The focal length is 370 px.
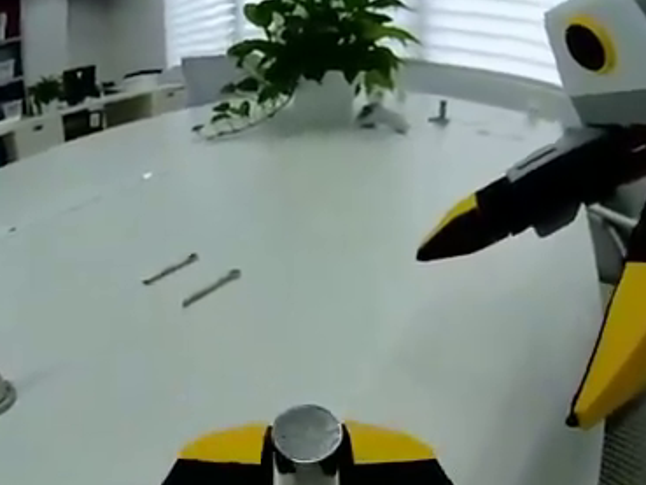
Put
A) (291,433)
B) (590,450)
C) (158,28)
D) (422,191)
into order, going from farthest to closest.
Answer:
(158,28) → (422,191) → (590,450) → (291,433)

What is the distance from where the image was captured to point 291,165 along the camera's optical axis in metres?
0.527

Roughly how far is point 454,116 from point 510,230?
3.372 ft

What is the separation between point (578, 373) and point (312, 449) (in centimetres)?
19.3

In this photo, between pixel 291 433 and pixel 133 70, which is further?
pixel 133 70

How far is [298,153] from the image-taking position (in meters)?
0.594

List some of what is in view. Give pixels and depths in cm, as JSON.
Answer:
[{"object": "plant", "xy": [310, 28], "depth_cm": 66.6}, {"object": "held pin", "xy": [307, 468], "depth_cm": 8.8}]

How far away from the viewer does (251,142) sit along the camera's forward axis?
0.668 m

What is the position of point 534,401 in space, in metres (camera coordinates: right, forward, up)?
(0.120, 0.170, -0.087)

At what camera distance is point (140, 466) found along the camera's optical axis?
0.132 meters

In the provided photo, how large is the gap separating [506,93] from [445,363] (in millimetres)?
2230

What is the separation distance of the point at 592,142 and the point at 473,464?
0.544ft

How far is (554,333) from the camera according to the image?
21.9 centimetres

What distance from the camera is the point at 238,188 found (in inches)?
17.55

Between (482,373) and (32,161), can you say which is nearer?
(482,373)

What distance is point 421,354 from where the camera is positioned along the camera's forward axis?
207mm

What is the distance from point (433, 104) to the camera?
134.5 cm

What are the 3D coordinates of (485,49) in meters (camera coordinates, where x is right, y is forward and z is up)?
(1.009, 1.910, 1.189)
